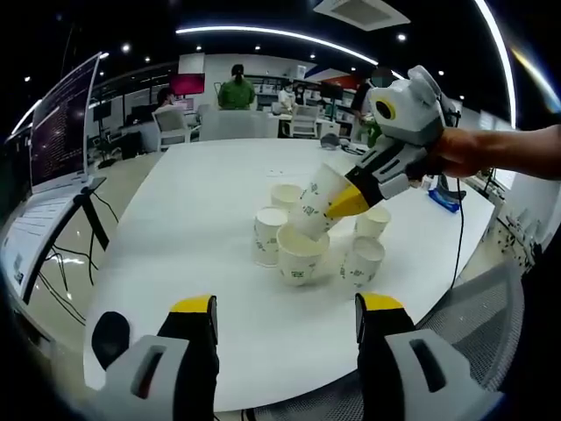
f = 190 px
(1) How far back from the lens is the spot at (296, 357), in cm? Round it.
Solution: Somewhere near 18 cm.
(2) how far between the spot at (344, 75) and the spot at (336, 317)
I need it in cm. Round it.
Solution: Looks like 616 cm.
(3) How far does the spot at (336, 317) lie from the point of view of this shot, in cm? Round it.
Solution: 24 cm from the camera.
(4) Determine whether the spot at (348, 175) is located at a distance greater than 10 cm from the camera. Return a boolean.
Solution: true
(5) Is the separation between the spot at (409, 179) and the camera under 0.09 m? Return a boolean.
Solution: false
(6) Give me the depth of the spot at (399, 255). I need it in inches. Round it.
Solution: Depth: 14 in.
